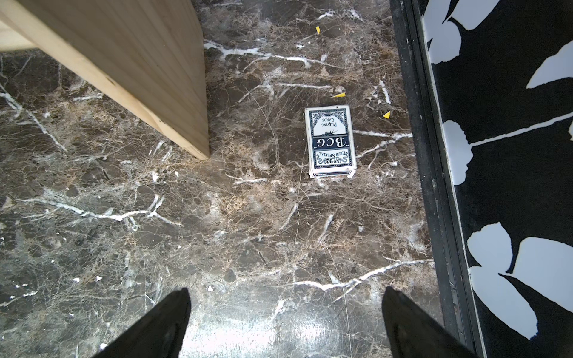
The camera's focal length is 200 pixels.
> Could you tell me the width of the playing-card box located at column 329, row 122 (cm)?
6.5 centimetres
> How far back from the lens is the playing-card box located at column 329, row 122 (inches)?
11.4 inches
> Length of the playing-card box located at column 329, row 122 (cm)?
9.4 centimetres
